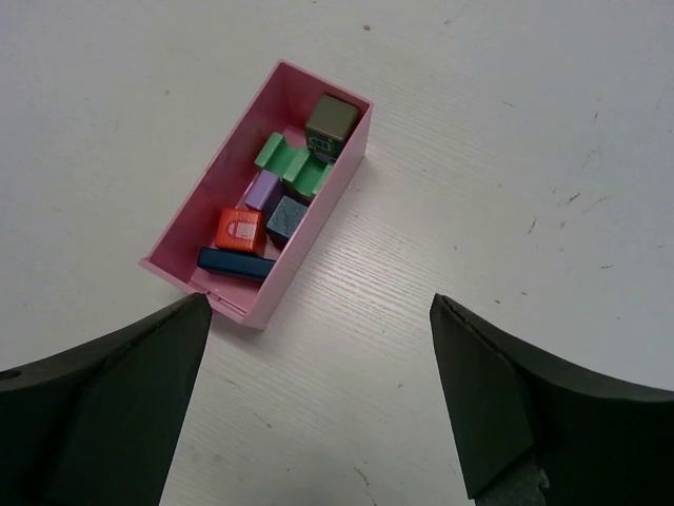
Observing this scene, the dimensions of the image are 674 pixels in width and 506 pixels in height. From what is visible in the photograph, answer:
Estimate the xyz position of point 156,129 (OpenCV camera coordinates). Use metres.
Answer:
(-0.154, -0.111, 0.349)

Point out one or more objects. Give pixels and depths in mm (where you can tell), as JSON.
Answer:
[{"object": "long dark blue brick", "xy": [236, 265], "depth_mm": 288}, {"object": "dark brown cube", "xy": [330, 121], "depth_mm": 278}, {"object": "pink tray", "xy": [339, 181]}, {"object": "red cube", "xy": [240, 231], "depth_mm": 293}, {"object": "green block", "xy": [292, 163], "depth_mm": 307}, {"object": "dark blue cube", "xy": [285, 219], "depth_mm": 297}]

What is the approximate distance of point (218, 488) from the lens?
0.935 feet

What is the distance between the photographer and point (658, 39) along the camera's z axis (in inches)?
14.47

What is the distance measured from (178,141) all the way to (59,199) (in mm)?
107

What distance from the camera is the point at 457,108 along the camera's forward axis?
352 millimetres

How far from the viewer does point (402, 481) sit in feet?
0.936

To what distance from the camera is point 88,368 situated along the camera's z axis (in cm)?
8.1

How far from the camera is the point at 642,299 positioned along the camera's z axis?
1.032 ft

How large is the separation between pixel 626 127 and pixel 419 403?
29.1cm

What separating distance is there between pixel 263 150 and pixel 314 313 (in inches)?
5.05

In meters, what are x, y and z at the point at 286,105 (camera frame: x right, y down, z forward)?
(-0.039, -0.120, 0.321)

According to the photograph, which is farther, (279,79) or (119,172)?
(119,172)

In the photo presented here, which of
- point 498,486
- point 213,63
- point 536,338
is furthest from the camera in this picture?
point 213,63

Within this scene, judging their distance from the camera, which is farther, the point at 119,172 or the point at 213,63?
the point at 213,63

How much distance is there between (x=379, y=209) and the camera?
33.2 cm

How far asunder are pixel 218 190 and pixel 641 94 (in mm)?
368

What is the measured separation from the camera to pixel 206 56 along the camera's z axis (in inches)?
14.37
